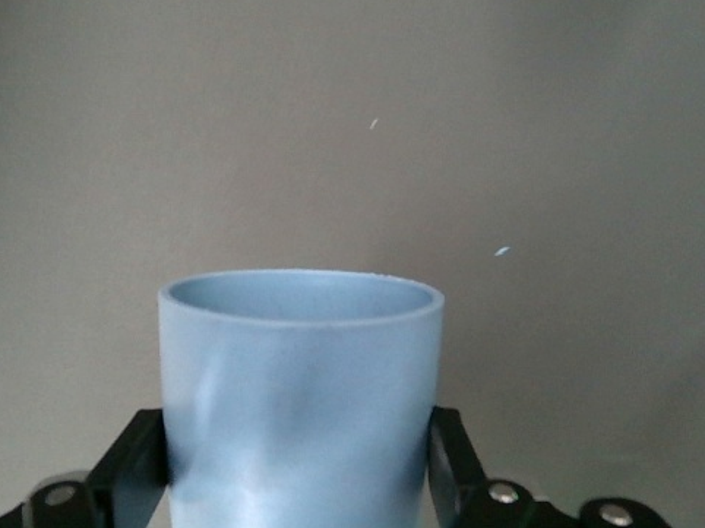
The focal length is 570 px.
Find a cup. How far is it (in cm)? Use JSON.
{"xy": [300, 372], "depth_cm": 12.0}
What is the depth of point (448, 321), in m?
0.512
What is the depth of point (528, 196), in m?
0.459
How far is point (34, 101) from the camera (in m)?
0.452
